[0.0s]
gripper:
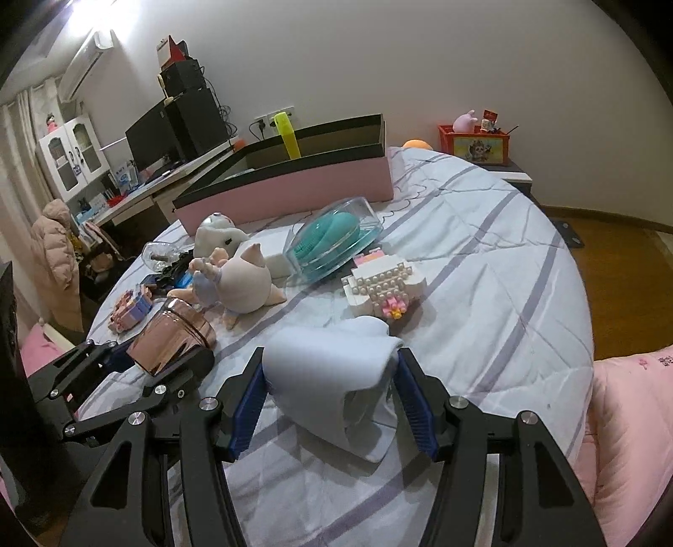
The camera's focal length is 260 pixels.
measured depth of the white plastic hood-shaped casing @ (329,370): 7.9 cm.
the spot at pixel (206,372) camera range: 14.2 cm.
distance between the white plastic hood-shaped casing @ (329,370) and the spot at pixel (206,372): 10.3 cm.
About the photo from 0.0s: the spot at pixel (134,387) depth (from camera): 14.5 cm.
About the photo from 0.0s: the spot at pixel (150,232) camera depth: 196.9 cm.
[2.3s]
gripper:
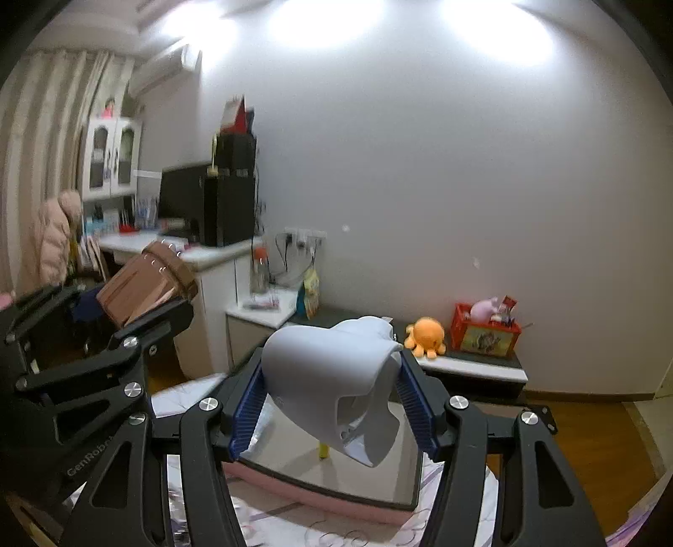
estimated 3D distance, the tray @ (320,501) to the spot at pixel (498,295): 129.4 cm.
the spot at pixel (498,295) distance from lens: 113.7 cm.
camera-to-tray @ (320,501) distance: 19.9 cm.
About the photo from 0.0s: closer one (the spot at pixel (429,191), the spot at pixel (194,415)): The spot at pixel (194,415).
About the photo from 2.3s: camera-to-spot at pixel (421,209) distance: 114.3 cm.
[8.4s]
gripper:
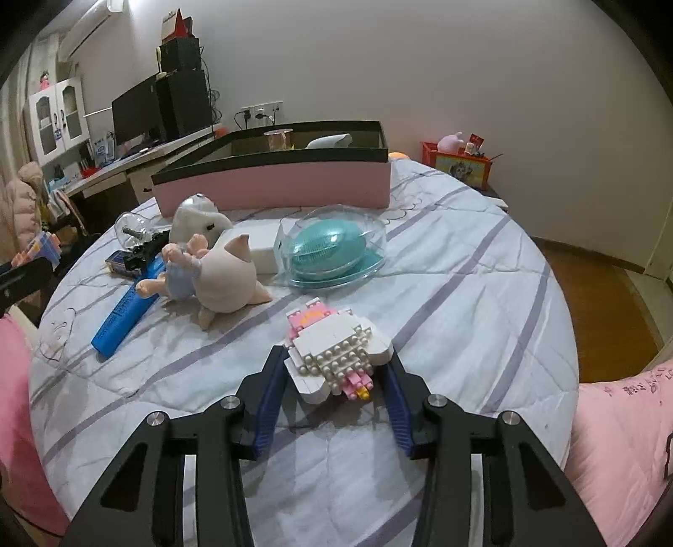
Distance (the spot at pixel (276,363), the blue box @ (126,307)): 12.7 cm.
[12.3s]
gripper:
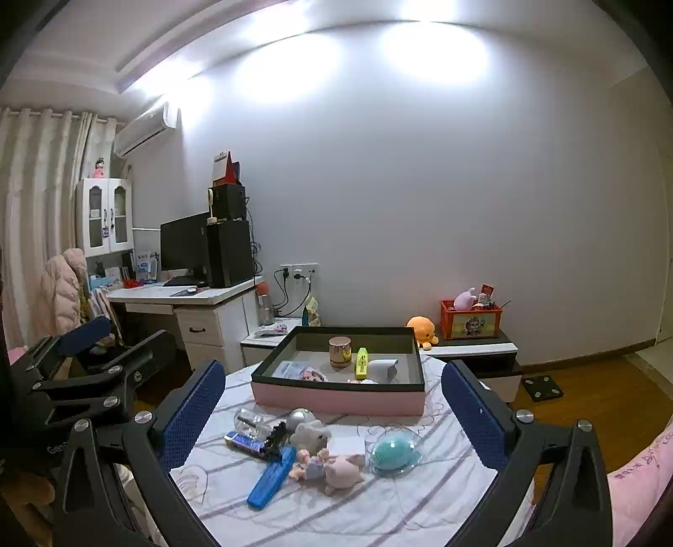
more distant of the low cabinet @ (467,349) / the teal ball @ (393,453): The low cabinet.
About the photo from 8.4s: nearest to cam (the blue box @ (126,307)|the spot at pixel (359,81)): The blue box @ (126,307).
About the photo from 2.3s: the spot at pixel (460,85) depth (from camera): 86.8 cm.
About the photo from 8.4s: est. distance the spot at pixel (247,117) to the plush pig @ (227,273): 141.5 cm.
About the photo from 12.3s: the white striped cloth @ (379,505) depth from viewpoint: 20.0 cm.
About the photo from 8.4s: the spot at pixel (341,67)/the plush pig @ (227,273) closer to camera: The plush pig @ (227,273).
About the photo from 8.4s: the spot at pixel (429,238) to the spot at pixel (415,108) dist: 123.0 cm.
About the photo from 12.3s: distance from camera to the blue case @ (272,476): 23.8 cm.
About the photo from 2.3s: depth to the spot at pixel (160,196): 139.6 cm.
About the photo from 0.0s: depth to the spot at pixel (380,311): 13.1 cm.
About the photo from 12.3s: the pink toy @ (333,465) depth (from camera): 23.3 cm.
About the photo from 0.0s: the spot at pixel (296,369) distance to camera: 8.5 cm.
